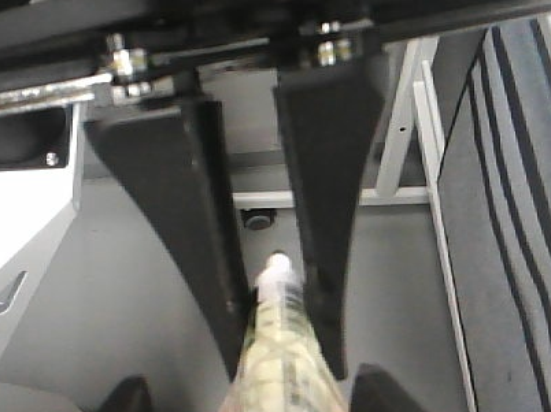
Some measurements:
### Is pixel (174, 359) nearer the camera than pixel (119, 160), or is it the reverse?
pixel (119, 160)

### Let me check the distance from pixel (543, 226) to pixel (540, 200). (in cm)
2

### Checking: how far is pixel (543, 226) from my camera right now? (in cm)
49

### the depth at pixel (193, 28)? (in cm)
14

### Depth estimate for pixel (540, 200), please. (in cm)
50

